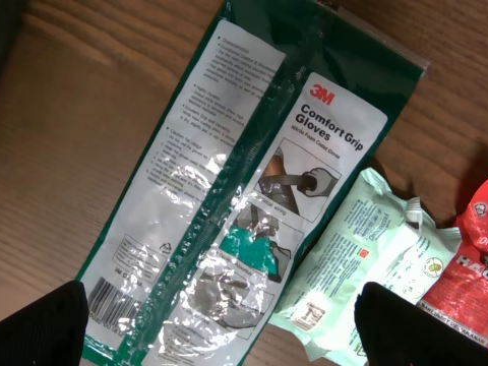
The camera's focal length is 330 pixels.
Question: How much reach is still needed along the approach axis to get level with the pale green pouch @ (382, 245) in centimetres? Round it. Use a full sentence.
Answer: Moving straight along its axis, the tool tip reaches the level of the pale green pouch @ (382, 245) after 10cm.

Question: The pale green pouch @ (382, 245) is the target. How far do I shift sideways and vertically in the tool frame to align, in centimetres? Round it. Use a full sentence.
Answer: The in-plane displacement from the gripper axis to the pale green pouch @ (382, 245) amounts to 11cm right and 6cm down.

